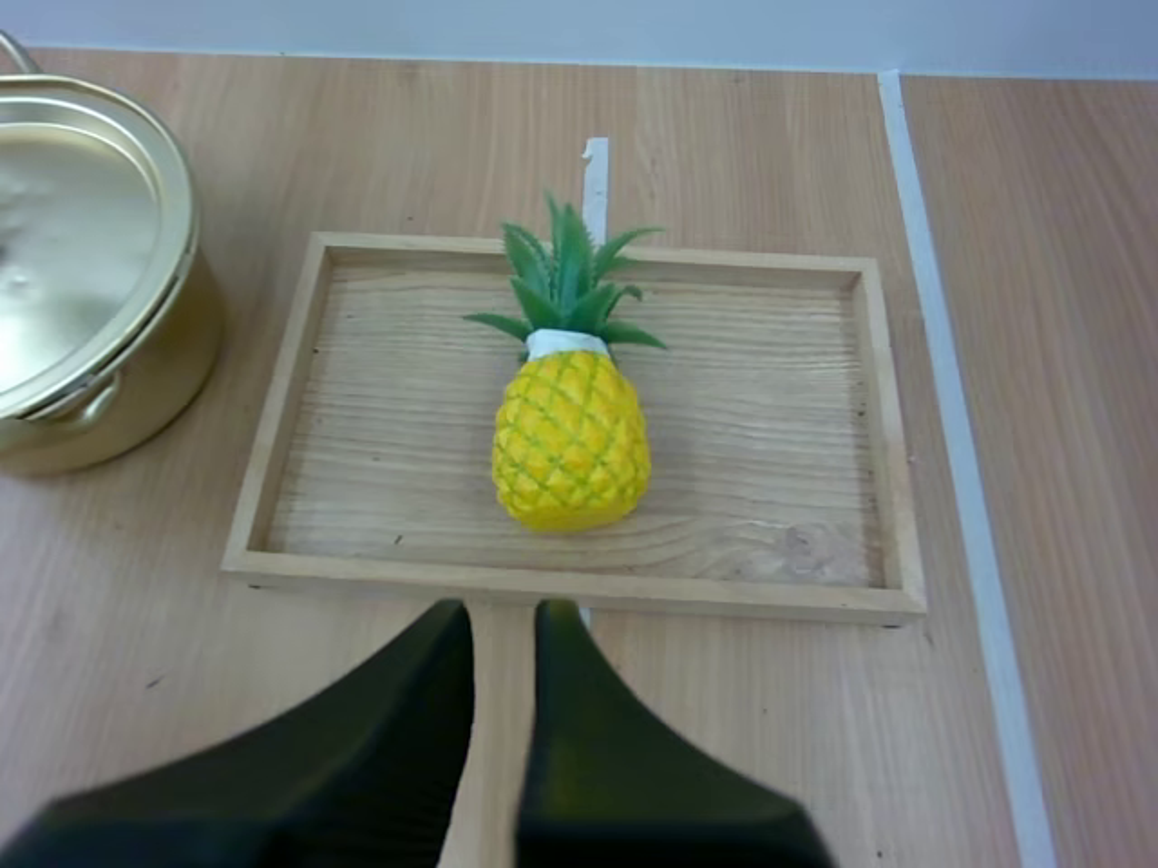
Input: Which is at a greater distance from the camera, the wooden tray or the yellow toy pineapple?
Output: The wooden tray
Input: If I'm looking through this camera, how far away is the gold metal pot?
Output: 0.253m
